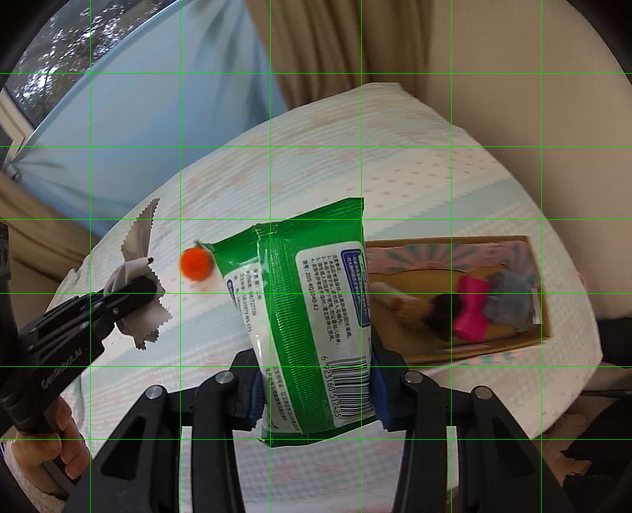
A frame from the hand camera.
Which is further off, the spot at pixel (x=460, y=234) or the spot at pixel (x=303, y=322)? That would be the spot at pixel (x=460, y=234).
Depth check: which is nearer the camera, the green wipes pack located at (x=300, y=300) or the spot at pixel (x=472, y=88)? The green wipes pack located at (x=300, y=300) sits closer.
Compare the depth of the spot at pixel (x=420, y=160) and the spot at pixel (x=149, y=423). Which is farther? Probably the spot at pixel (x=420, y=160).
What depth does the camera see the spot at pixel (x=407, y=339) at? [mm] The depth is 352 millimetres.
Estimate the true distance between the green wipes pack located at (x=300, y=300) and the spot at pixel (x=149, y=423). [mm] approx 67 millimetres
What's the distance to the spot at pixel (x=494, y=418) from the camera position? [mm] It's roughly 48 millimetres from the lens.
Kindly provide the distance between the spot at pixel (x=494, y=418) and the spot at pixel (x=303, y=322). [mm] My estimate is 75 millimetres.
